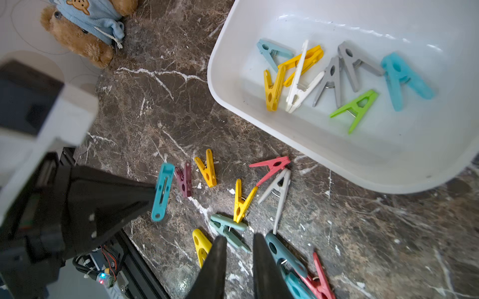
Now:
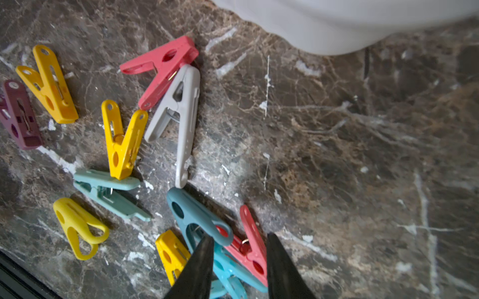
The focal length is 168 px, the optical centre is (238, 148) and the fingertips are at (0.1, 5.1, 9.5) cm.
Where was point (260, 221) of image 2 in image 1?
[325, 266]
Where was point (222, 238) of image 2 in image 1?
[301, 272]
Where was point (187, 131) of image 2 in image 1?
[283, 202]
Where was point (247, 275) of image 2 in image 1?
out of view
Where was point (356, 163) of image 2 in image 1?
[390, 236]
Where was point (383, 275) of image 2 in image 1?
out of view
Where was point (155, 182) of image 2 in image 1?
[256, 228]
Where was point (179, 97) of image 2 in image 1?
[280, 184]
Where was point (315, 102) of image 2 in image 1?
[360, 195]
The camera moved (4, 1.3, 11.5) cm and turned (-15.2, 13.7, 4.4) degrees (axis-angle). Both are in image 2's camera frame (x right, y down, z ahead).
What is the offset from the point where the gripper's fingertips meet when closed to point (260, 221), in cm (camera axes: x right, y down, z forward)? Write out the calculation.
In image 1: (325, 266)
Lens distortion: small, but non-square pixels can throw off triangulation
Estimated depth: about 12.7 cm
Right of the camera: about 1.7 cm
Down from the camera: about 5.2 cm
Offset = (right, down, depth) - fingertips = (1.7, 5.2, 12.7) - (0.1, 5.1, 9.5) = (1.6, 0.1, 3.2) cm
Between the fingers? no
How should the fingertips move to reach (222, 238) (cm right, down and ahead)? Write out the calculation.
In image 1: (301, 272)
Lens distortion: small
Corrected for the turn = (301, 272) rotated by (15.2, -13.7, -4.4) degrees = (259, 206)
Shift in x = 259 - 222 = 37 px
Pixels from centre = 259 - 238 = 21 px
Depth = (focal length * move right - pixels from centre * move ahead) / shift = (168 * 4 - 21 * 11.5) / 37 = (672 - 241.5) / 37 = 430.5 / 37 = 11.6 cm
Right of the camera: about -1.1 cm
Down from the camera: about 5.8 cm
Offset = (right, down, depth) - fingertips = (-1.1, 5.8, 11.6) - (0.1, 5.1, 9.5) = (-1.2, 0.7, 2.1) cm
Between the fingers? no
